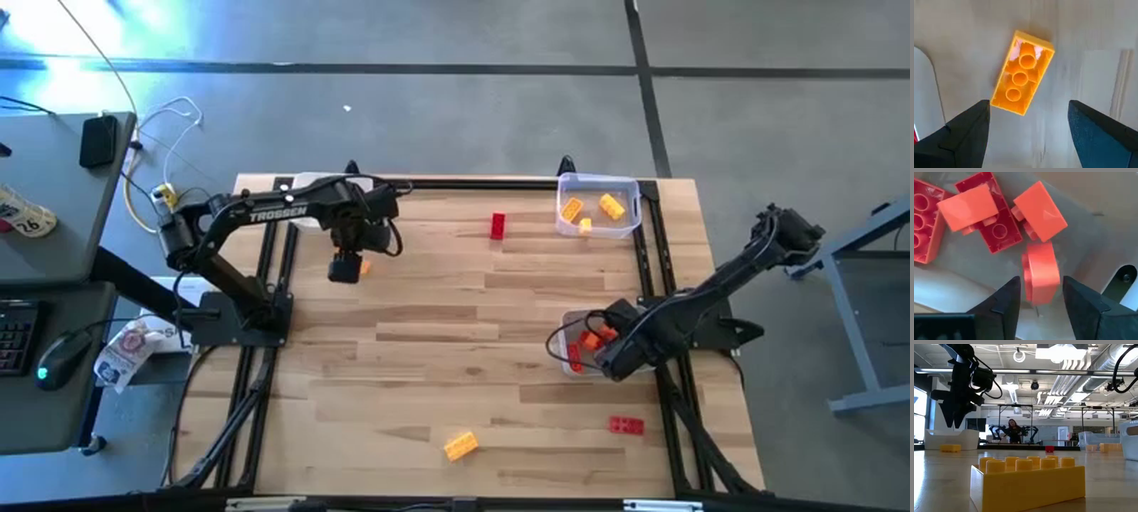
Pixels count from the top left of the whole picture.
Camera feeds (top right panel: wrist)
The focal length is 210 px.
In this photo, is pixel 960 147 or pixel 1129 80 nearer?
pixel 960 147

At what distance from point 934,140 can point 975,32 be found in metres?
0.115

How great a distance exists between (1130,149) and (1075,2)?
0.119 meters

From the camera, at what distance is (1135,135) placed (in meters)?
0.073

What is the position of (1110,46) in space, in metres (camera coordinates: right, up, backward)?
(0.068, 0.030, -0.169)

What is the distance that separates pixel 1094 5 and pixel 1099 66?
5.0cm

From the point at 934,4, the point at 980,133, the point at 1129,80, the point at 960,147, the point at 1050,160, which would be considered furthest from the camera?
the point at 1050,160

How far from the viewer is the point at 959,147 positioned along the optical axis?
0.196 ft

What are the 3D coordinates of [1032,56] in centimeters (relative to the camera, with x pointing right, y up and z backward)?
(0.5, 2.1, -15.8)

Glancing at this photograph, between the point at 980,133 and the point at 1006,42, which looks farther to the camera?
the point at 1006,42

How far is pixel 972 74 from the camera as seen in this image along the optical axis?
0.588 ft

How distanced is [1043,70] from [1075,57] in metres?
0.035

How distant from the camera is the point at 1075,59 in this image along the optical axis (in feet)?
0.570

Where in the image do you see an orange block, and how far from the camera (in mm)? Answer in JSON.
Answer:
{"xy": [1022, 73], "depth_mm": 166}

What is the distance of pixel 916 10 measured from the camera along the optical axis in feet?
0.502

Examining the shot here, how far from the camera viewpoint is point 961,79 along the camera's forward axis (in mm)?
182

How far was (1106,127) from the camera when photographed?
78mm

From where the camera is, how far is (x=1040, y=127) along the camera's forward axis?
0.207 meters
